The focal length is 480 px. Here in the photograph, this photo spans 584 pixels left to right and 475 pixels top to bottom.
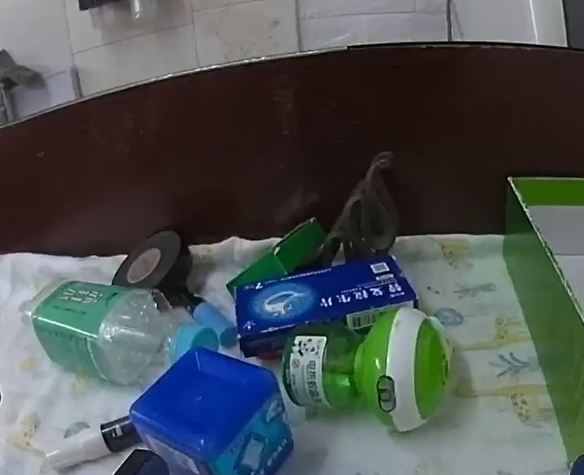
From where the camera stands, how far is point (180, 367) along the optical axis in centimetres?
21.3

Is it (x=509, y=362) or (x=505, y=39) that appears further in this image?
(x=505, y=39)

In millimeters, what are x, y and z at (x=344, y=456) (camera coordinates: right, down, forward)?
(24, 106, 214)

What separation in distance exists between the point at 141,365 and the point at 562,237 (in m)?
0.316

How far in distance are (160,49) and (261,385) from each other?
805 millimetres

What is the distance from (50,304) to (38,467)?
11.0 centimetres

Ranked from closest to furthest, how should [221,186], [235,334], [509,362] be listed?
[509,362] < [235,334] < [221,186]

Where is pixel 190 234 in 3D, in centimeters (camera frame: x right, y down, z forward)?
(-8.6, -0.4, 39.7)

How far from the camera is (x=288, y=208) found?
37.2 cm

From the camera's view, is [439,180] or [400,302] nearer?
[400,302]

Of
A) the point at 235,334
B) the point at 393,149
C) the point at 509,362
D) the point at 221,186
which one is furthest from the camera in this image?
the point at 221,186

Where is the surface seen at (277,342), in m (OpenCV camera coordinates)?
(-0.009, 0.058, 0.263)

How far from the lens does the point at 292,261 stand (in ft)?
1.031

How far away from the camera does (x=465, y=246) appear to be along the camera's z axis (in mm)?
348

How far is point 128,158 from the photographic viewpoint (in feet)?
1.243

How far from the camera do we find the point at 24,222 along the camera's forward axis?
42.7 cm

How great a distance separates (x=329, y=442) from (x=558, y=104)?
0.900ft

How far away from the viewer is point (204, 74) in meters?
0.339

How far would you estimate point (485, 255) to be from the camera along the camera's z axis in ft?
1.139

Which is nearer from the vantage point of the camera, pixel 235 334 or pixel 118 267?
pixel 235 334

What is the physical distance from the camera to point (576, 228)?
32.1cm

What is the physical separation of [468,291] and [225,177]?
202mm

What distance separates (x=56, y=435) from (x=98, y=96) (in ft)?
0.843
